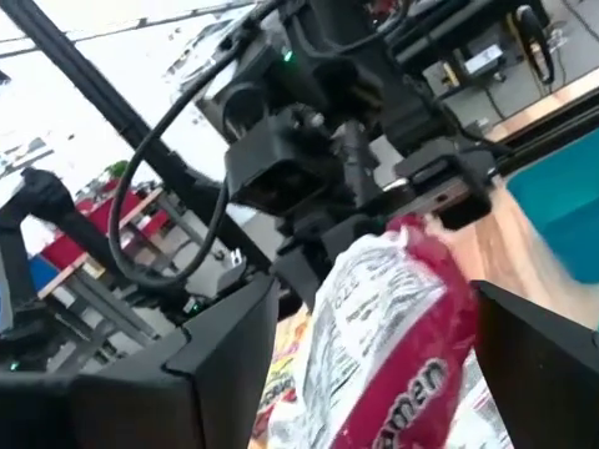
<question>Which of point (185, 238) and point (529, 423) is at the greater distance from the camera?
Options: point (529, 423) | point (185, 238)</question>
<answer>point (185, 238)</answer>
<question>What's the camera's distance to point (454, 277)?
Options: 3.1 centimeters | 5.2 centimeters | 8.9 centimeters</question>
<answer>8.9 centimeters</answer>
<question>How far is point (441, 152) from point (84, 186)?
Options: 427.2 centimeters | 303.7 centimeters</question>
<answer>427.2 centimeters</answer>
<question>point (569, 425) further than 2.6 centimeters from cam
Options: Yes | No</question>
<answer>Yes</answer>
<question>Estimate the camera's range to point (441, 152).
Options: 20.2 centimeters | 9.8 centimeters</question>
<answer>20.2 centimeters</answer>
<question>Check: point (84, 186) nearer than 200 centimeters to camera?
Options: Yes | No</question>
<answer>No</answer>
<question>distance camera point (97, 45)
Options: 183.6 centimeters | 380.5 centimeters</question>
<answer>380.5 centimeters</answer>
